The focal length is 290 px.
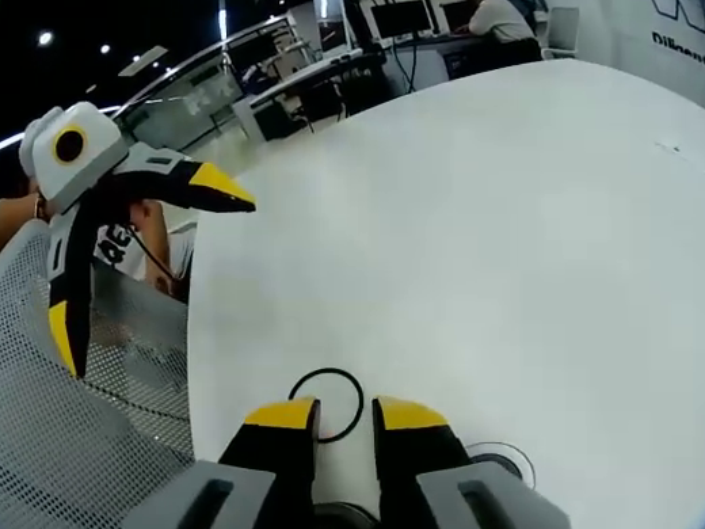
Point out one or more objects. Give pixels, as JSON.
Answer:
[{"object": "ring", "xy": [324, 403]}]

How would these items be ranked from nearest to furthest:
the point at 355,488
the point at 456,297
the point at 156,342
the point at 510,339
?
the point at 355,488 → the point at 510,339 → the point at 456,297 → the point at 156,342

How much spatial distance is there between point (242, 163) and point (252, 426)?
344.7cm

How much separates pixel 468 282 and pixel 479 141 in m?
0.20

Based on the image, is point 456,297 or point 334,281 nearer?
point 456,297

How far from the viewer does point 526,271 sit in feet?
0.50

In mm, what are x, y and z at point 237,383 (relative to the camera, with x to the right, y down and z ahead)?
(-74, 78, 166)

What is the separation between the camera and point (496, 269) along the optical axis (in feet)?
0.54

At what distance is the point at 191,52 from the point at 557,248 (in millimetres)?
5836

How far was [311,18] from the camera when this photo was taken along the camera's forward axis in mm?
3631

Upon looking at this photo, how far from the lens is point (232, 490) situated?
0.05m

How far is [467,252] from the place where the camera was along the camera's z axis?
18.1 centimetres

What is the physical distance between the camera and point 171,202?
17.0 centimetres

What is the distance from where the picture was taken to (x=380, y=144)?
0.35 m

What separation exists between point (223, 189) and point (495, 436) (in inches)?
7.60

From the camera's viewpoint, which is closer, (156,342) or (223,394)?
(223,394)

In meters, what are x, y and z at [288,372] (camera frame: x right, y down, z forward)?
(-0.038, 0.065, 0.161)

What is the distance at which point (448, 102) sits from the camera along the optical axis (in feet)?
1.35
